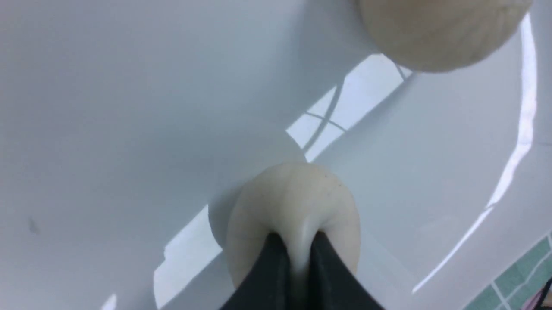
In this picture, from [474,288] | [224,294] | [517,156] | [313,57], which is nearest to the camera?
[313,57]

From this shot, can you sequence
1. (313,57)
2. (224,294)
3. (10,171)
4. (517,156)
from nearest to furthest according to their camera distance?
(10,171), (313,57), (224,294), (517,156)

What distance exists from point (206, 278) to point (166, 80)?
0.073 meters

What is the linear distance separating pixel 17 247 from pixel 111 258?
0.085 ft

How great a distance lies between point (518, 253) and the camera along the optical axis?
221 millimetres

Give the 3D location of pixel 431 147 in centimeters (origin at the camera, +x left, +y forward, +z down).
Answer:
(-6.4, 16.3, -0.5)

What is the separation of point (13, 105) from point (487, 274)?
0.230 meters

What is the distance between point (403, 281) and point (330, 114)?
10.1 centimetres

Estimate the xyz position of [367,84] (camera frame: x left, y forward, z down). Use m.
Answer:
(-0.031, 0.138, -0.027)

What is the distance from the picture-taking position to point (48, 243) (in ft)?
0.371

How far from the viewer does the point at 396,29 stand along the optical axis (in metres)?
0.113

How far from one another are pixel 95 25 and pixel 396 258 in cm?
15.3

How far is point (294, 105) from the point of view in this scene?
0.129 meters

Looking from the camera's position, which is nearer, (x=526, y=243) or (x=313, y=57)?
(x=313, y=57)

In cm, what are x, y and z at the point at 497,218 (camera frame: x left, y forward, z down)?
(-11.1, 19.9, 3.0)

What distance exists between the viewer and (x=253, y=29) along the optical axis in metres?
0.113

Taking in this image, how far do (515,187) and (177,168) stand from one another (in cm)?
16.8

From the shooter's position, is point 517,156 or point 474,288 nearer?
point 517,156

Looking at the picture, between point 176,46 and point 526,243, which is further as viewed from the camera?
point 526,243

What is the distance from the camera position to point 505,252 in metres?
0.215

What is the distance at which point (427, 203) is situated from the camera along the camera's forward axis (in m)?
0.175

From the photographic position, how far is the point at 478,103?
0.164 m

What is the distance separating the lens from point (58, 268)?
117mm
